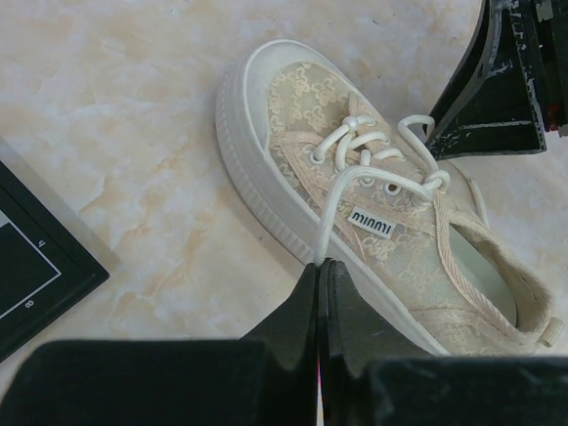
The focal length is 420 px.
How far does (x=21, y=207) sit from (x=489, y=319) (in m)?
0.24

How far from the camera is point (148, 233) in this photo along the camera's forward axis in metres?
0.25

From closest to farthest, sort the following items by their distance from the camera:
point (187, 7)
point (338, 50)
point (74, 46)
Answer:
point (74, 46) < point (187, 7) < point (338, 50)

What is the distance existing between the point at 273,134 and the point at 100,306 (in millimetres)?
130

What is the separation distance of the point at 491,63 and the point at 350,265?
139 millimetres

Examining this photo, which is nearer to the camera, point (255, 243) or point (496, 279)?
point (496, 279)

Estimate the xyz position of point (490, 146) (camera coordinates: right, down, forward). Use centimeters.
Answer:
(13.9, -4.5, 27.2)

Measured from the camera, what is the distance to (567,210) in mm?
339

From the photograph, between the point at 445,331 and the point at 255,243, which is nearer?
the point at 445,331

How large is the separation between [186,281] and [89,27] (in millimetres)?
183

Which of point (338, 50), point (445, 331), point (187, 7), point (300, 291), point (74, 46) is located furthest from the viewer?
point (338, 50)

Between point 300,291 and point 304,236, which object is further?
point 304,236

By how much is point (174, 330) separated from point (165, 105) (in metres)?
0.14

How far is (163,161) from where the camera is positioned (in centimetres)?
27.0

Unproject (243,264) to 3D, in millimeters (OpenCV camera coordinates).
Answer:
(-23, 31, 257)

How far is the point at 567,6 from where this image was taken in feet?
0.62

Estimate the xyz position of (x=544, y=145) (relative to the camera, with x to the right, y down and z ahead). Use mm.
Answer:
(163, -43, 248)

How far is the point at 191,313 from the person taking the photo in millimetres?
240

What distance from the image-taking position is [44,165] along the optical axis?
252mm

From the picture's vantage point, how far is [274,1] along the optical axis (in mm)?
343

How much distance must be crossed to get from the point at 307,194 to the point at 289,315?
141 millimetres

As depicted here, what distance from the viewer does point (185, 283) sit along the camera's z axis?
24.5 cm

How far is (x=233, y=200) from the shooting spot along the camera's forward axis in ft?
0.89
